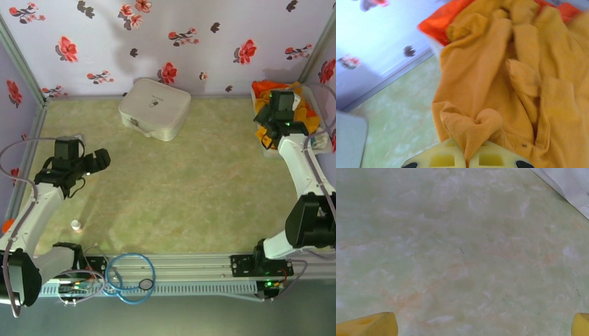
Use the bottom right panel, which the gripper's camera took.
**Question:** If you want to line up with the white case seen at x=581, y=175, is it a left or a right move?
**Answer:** Right

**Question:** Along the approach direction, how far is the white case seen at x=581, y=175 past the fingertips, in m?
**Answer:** 0.231m

